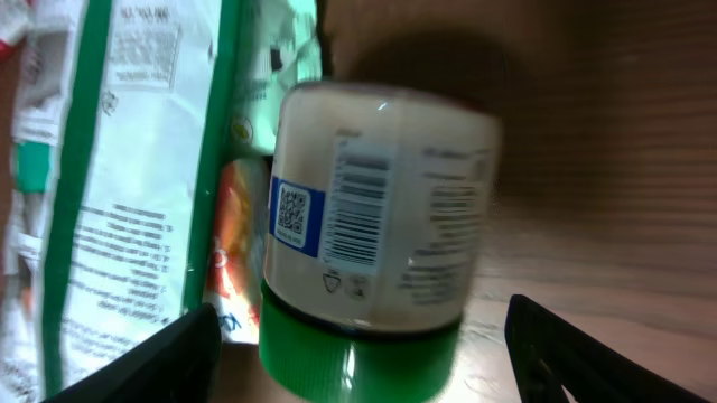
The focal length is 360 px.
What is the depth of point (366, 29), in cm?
14.5
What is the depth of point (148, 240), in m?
0.125
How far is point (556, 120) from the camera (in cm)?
13.0
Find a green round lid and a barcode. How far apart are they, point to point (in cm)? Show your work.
Green round lid: pixel (334, 367), depth ≈ 8.7 cm
Barcode: pixel (352, 240), depth ≈ 8.4 cm
Gap across the image ≈ 3.1 cm
Depth gap = 8.7 − 8.4 = 0.3 cm
Straight-line distance = √(gap across the image² + depth gap²) = √(3.1² + 0.3²) = 3.1 cm
